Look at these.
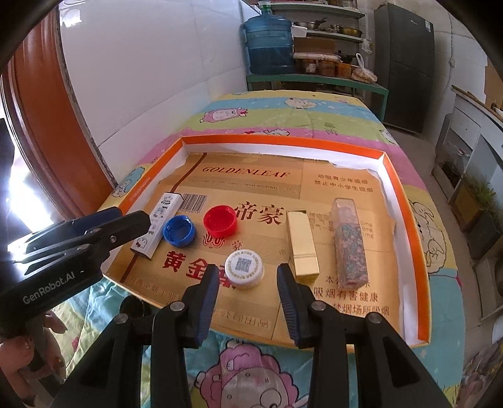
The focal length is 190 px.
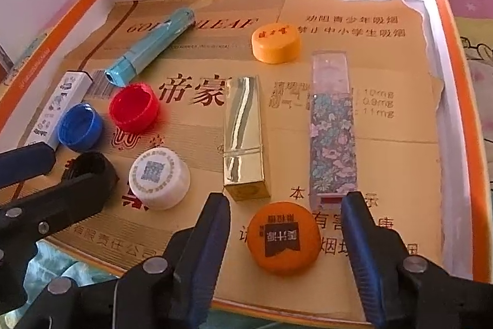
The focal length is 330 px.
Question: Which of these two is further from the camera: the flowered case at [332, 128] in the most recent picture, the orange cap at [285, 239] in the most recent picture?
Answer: The flowered case

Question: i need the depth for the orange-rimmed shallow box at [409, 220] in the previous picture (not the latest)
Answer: 13.1 cm

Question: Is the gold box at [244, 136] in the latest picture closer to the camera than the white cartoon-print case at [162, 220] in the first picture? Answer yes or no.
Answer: Yes

